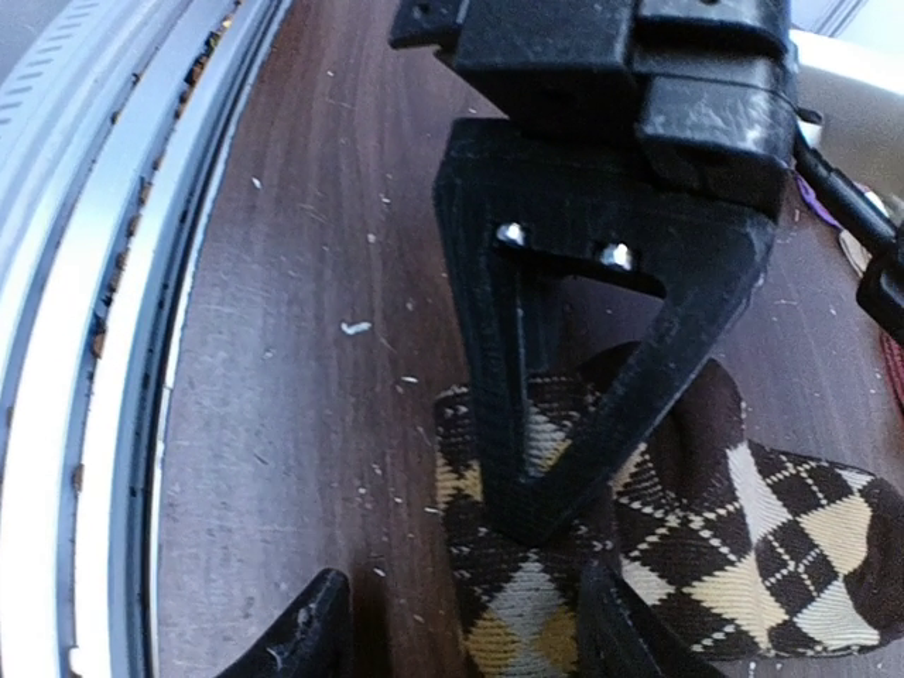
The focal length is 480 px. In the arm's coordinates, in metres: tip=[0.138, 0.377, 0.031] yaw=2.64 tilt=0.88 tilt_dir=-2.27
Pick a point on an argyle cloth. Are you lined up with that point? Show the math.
Argyle cloth: pixel (764, 551)
Spot straight below the gripper: (459, 591)
Error right in the image ≈ 0.105 m
Error up in the image ≈ -0.002 m
Image right, in the arm's axes = (cos(yaw), sin(yaw)) = (cos(2.64), sin(2.64)) = (-0.877, 0.481)
Image up, in the arm's axes = (-sin(yaw), cos(yaw)) = (-0.481, -0.877)
Move = error right · image right + error up · image up = 0.105 · (-0.877, 0.481) + (-0.002) · (-0.481, -0.877) = (-0.091, 0.052) m
New position = tip + move = (0.138, 0.377) + (-0.091, 0.052) = (0.047, 0.429) m
Length of the move = √((-0.091)² + 0.052²) = 0.105 m
Lined up (within 0.02 m)? 0.105 ≥ 0.02, so no
